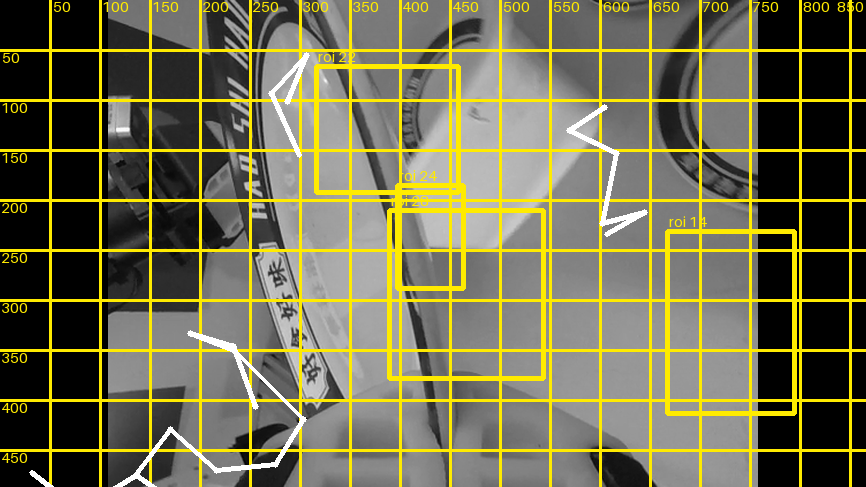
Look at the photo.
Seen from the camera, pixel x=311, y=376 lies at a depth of 19.5 centimeters.
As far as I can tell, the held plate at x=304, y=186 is 18.0 centimeters from the camera.
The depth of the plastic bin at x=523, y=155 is 34.6 centimeters.
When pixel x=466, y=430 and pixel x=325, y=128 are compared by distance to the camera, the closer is pixel x=466, y=430.
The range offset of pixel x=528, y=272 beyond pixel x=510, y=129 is 11.7 centimeters.
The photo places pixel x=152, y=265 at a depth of 69.7 centimeters.
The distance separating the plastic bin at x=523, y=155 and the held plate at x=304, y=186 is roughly 21.0 centimeters.
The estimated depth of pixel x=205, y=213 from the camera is 35.2 centimeters.
